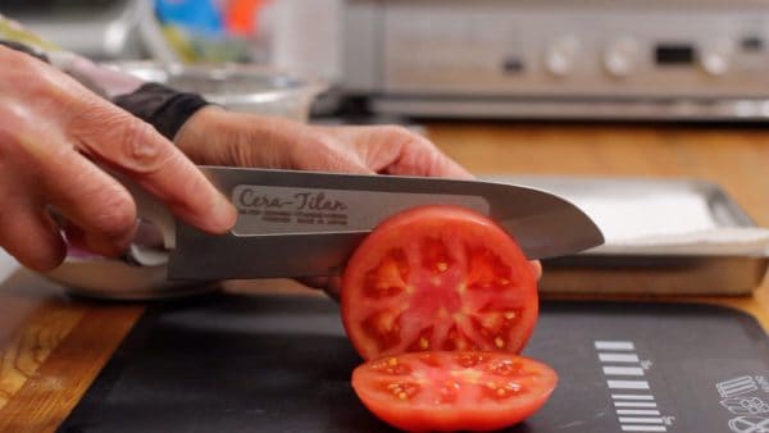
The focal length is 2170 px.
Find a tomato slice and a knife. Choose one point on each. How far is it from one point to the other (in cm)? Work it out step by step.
Tomato slice: pixel (438, 287), depth: about 88.5 cm
Knife: pixel (340, 220), depth: about 91.3 cm
Offset across the image: about 4.9 cm
Depth offset = 91.3 - 88.5 = 2.8 cm
Total distance = sqrt(offset across the image^2 + depth offset^2) = sqrt(4.9^2 + 2.8^2) = 5.6 cm
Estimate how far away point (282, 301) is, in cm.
100.3
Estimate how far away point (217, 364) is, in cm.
91.7
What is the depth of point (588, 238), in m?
0.93
